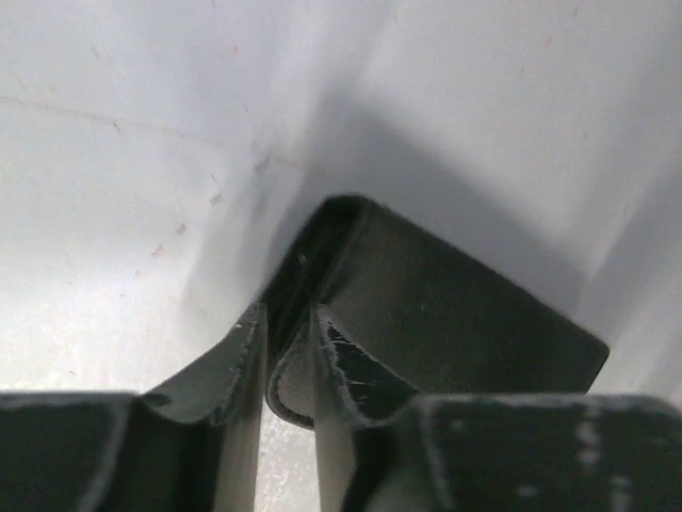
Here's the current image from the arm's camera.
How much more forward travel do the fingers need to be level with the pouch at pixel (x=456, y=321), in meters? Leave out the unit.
0.04
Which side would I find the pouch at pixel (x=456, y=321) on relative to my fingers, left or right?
right
